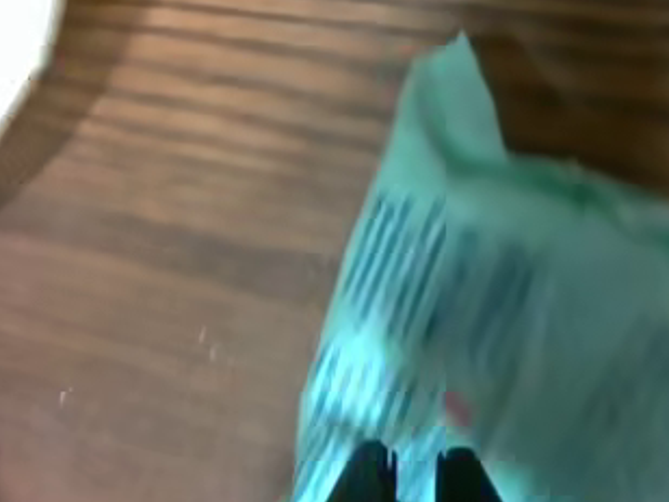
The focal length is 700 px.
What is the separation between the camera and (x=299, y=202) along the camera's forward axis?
12.9cm

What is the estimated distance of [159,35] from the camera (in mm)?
130

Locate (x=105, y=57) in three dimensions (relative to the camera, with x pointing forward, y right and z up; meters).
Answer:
(0.136, -0.042, 0.036)

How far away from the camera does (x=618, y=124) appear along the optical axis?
0.333 feet

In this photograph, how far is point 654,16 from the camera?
95mm

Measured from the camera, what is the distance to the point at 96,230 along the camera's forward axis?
15.1 cm

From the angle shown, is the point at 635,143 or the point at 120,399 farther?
the point at 120,399

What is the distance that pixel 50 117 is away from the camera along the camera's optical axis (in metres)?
0.146

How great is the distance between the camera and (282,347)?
141mm

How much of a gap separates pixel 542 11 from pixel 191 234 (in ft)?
0.256

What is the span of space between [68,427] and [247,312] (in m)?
0.061

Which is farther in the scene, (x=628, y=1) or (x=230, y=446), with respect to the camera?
(x=230, y=446)

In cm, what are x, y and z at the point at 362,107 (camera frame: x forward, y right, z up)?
(11.8, 0.5, 2.4)

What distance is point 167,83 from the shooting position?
132mm

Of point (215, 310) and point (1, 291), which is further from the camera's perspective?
point (1, 291)

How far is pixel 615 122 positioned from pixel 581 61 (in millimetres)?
11

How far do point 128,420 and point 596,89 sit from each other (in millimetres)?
122

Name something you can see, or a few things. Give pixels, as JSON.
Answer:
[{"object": "crumpled green packet", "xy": [620, 358]}]
